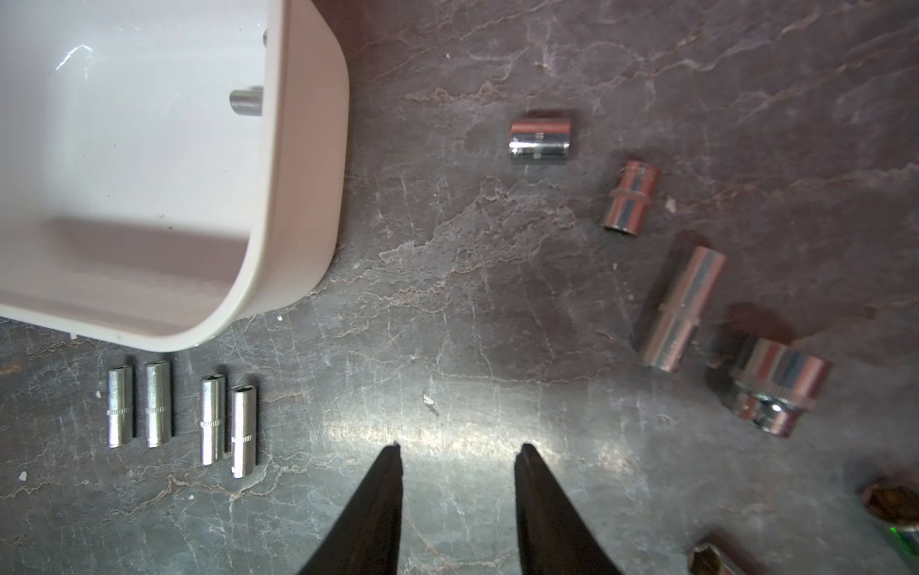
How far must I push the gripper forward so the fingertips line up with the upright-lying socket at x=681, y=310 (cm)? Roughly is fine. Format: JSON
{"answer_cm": 5}
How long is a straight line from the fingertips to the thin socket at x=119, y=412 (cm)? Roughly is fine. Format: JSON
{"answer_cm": 24}
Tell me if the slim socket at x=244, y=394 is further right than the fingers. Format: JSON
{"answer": false}
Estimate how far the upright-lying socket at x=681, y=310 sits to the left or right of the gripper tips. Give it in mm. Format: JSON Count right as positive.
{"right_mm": 89}
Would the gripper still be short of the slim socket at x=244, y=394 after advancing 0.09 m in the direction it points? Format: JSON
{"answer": false}
